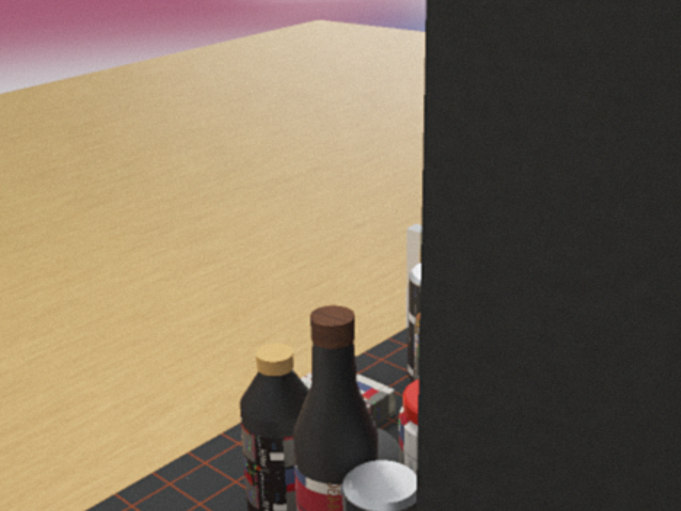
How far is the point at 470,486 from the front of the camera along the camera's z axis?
1.710ft

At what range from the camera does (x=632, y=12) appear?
1.281 ft

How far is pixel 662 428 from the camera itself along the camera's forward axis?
44.8 cm

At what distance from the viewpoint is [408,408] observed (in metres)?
0.714

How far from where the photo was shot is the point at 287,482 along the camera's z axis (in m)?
0.755

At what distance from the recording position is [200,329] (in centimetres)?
250.5

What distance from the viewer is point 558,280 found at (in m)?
0.449

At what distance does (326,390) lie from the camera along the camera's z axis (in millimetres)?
629

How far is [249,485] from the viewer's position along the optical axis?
0.772 metres
